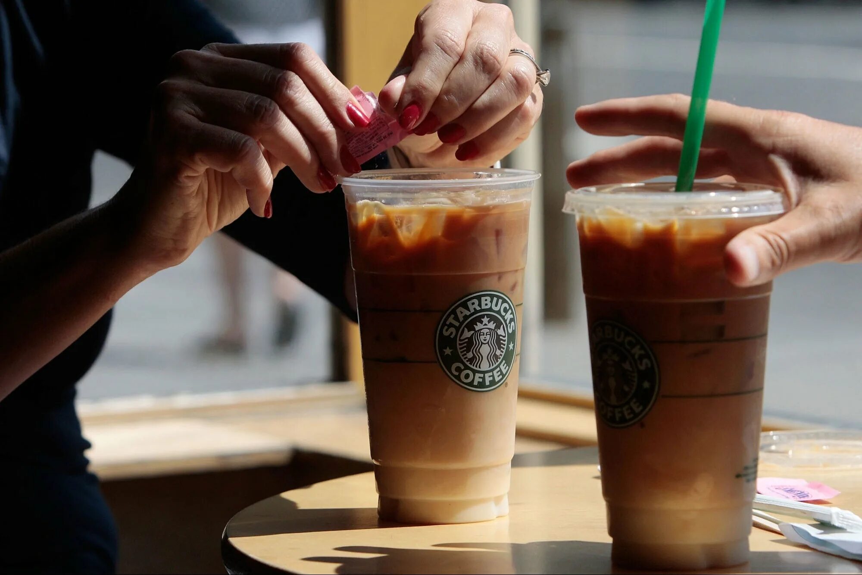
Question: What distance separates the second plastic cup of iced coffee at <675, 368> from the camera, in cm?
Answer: ~65.9cm.

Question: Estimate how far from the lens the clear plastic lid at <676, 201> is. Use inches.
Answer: ~25.7in.

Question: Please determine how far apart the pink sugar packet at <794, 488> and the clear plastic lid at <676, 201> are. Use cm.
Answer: ~22.3cm.

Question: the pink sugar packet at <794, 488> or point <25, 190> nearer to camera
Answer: The pink sugar packet at <794, 488>.

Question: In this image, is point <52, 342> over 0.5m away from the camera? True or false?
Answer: True.

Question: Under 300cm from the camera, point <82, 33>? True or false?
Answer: True.

